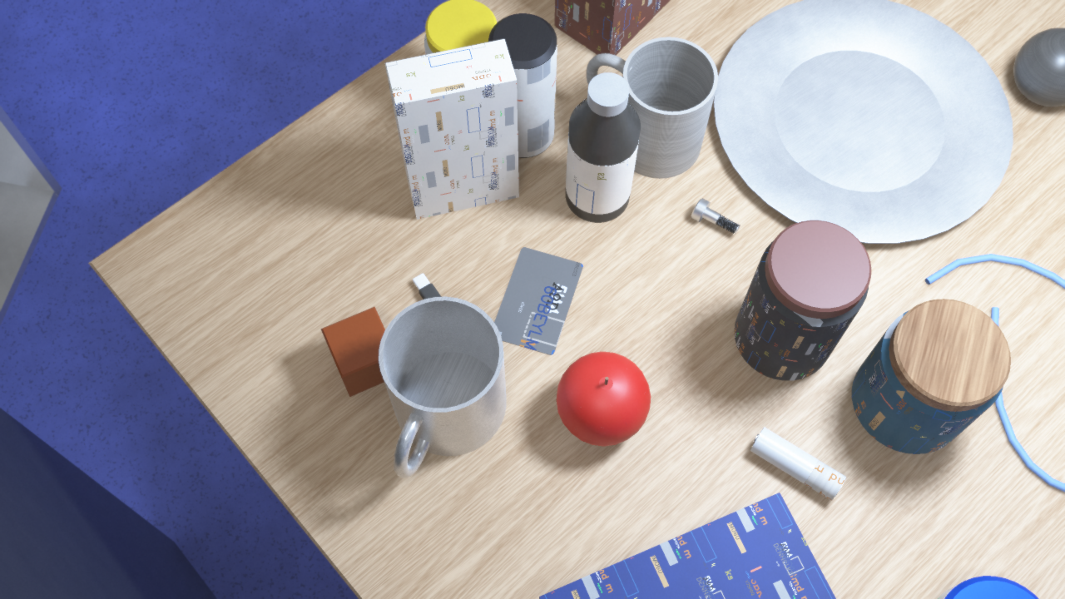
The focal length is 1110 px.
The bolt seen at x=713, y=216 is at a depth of 92.3 centimeters.
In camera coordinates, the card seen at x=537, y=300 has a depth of 90.4 centimeters.
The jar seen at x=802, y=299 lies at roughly 76.0 centimeters from the camera.
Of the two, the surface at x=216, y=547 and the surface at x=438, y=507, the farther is the surface at x=216, y=547.
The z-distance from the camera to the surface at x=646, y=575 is 79.4 centimeters.
